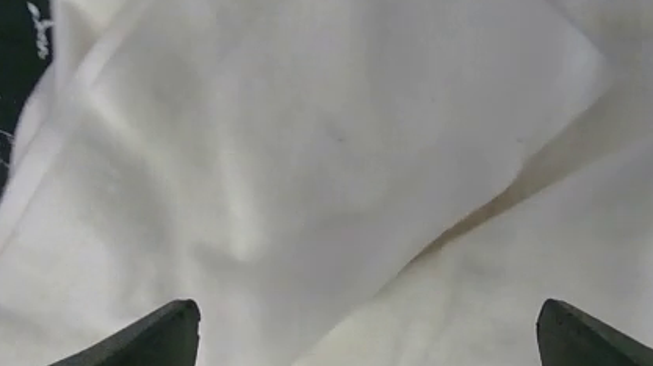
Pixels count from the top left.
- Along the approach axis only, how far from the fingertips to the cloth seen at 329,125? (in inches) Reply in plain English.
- The forward offset of the cloth seen at 329,125 from the gripper's fingertips along the tool axis is 2.3 inches.
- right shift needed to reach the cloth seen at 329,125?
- no
